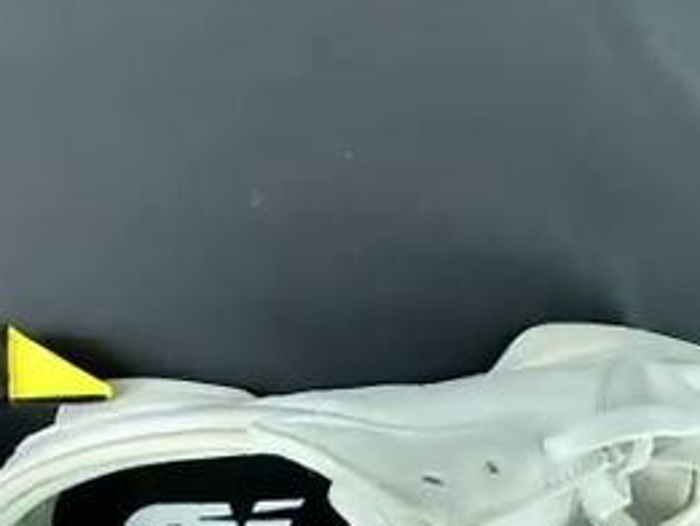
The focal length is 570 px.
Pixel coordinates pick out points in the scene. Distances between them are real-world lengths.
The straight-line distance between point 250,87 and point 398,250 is 0.082 metres.
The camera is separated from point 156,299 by 0.189 metres.
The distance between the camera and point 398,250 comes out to 0.198 metres.
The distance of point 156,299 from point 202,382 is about 0.033 metres.
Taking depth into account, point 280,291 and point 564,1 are 0.168 metres apart.
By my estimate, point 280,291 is 0.193 metres from the camera.
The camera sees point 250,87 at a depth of 0.199 metres.
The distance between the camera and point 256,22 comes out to 0.202 metres.
